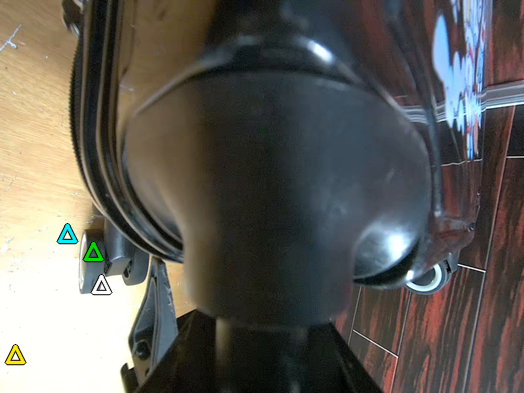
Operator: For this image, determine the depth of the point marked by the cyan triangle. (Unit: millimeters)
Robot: Approximately 211 millimeters.
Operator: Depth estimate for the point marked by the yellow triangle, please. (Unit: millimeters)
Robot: Approximately 195 millimeters.
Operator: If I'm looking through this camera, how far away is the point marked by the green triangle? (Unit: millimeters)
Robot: Approximately 205 millimeters.
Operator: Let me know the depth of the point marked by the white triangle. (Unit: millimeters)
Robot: Approximately 215 millimeters.
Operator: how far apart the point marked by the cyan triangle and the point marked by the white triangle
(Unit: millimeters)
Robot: Approximately 59 millimeters.
